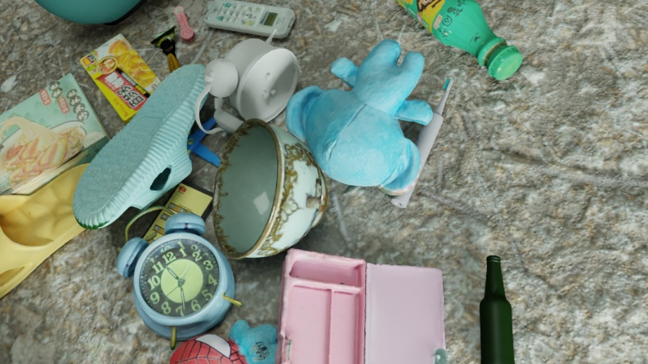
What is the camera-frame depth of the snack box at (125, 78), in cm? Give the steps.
Edges: (100, 45), (143, 105)
Physical size across the line of sight ≈ 10.6 cm
Apparent size = √((143 - 100)² + (105 - 45)²) = 74 px
Focal length ≈ 750 px
Depth = focal length × physical size / apparent size = 750 × 10.6 / 74 = 107.4 cm
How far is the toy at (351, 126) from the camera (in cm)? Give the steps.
Edges: (392, 39), (392, 195)
Physical size across the line of sight ≈ 18.8 cm
Apparent size = 195 - 39 = 156 px
Depth = focal length × physical size / apparent size = 750 × 18.8 / 156 = 90.4 cm
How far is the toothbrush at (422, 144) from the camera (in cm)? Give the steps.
Edges: (451, 79), (397, 207)
Physical size across the line of sight ≈ 16.8 cm
Apparent size = √((451 - 397)² + (207 - 79)²) = 139 px
Depth = focal length × physical size / apparent size = 750 × 16.8 / 139 = 90.6 cm
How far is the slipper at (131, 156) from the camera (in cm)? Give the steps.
Edges: (205, 66), (73, 214)
Physical size across the line of sight ≈ 25.4 cm
Apparent size = √((205 - 73)² + (214 - 66)²) = 198 px
Depth = focal length × physical size / apparent size = 750 × 25.4 / 198 = 96.2 cm
